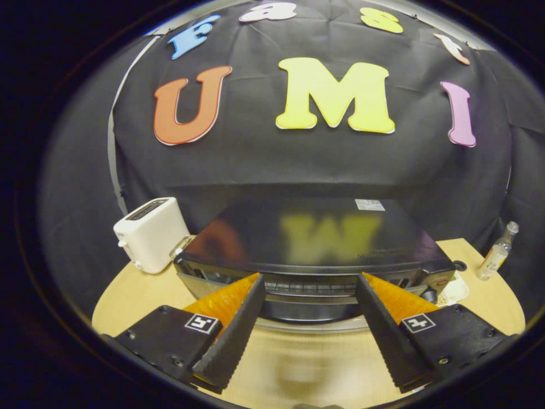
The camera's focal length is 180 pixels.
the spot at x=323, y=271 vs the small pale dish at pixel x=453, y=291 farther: the small pale dish at pixel x=453, y=291
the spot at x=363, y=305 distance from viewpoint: 10cm
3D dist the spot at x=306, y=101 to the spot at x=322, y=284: 53cm
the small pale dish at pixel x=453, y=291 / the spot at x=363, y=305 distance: 36cm
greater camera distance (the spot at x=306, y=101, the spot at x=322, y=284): the spot at x=306, y=101
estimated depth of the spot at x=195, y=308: 9cm
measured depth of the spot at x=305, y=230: 24cm
